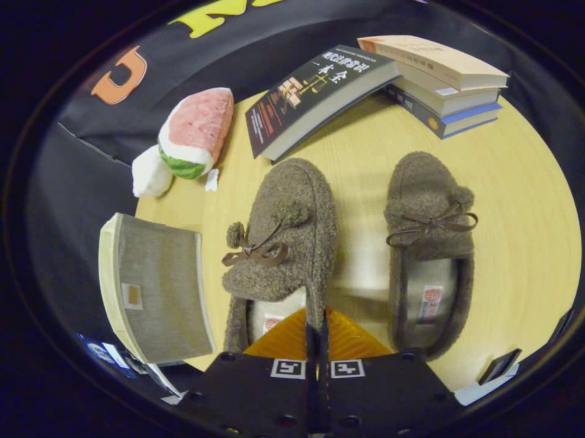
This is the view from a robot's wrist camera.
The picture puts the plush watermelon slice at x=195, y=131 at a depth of 312 millimeters.
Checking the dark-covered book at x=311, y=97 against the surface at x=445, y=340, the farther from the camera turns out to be the dark-covered book at x=311, y=97.
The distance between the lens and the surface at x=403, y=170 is 166 millimeters.
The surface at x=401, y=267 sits 142 millimeters from the camera.
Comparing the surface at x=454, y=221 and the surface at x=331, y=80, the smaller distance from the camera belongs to the surface at x=454, y=221.
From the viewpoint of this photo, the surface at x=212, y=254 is 321 millimeters away.
